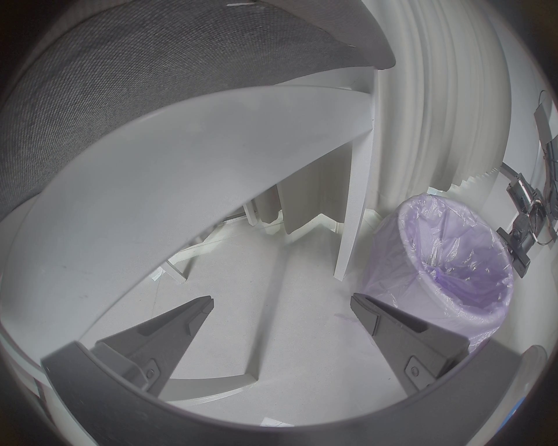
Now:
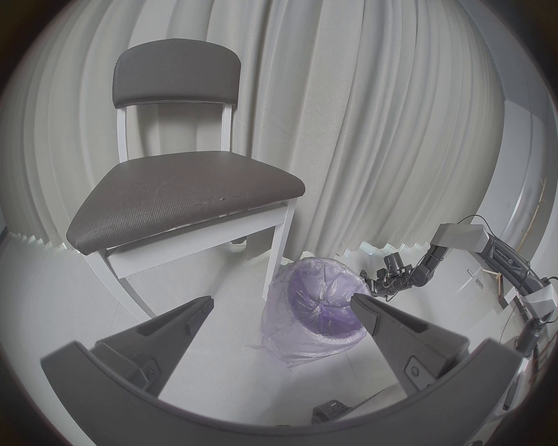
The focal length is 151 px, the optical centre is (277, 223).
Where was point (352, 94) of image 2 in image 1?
out of view
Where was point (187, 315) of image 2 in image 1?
on the gripper
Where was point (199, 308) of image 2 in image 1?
on the gripper
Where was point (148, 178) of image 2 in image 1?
out of view
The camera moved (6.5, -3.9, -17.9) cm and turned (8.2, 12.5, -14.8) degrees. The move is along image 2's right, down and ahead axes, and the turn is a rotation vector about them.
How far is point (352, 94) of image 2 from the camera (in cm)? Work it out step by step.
Match in image 1: out of view, so can't triangulate
Estimated depth ≈ 36.2 cm
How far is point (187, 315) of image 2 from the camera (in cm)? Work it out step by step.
Match in image 1: it moves with the camera, so can't triangulate
Estimated depth ≈ 6.5 cm
